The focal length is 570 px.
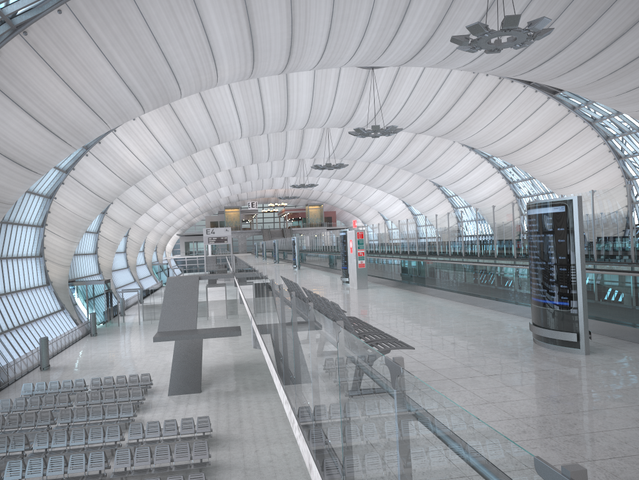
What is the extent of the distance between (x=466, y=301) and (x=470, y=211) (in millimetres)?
4077

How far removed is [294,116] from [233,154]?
58.7ft

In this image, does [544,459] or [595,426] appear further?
[595,426]

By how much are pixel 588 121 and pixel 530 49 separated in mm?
18285

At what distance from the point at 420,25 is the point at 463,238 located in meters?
16.7

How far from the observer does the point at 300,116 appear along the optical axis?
46774 millimetres

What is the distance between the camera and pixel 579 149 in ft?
160

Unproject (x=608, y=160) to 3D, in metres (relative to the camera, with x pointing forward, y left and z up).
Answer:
(48.80, -24.93, 6.84)

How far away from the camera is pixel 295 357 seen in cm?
464

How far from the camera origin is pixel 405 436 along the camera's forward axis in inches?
71.5

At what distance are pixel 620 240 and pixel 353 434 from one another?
8.84 m

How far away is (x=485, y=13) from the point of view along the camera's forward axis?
92.6 ft

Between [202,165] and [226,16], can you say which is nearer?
[226,16]

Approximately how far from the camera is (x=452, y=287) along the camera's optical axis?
13.2 metres

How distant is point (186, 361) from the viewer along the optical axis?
91.5ft

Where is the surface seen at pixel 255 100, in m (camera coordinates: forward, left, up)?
(43.17, 4.87, 10.61)

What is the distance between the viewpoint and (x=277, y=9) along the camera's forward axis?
84.3 feet

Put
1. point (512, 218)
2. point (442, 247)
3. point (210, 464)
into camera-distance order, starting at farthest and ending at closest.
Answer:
point (442, 247) → point (210, 464) → point (512, 218)

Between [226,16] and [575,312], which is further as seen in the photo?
[226,16]

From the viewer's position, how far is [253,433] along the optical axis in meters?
19.6

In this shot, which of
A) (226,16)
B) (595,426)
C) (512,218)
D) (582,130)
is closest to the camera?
(595,426)

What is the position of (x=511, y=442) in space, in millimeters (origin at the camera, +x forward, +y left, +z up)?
(1129, -384, -404)

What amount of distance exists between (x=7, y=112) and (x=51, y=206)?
1894cm
